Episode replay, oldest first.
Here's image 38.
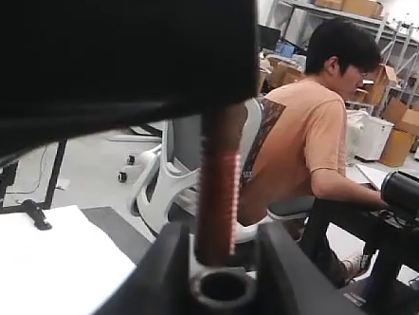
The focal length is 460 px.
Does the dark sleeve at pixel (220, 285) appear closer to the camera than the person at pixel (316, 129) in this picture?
yes

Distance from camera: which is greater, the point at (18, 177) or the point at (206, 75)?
The more distant is the point at (18, 177).

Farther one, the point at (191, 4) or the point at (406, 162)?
That's the point at (406, 162).

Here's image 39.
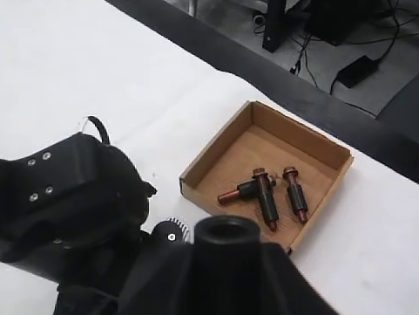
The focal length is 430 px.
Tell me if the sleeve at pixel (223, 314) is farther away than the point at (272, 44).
no

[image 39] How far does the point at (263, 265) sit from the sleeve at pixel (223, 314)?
My estimate is 1.6 cm.

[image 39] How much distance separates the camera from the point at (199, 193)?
Around 48.7 cm.

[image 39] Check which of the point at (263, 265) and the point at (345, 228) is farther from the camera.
The point at (345, 228).

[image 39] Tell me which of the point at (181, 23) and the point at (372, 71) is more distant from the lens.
Probably the point at (372, 71).

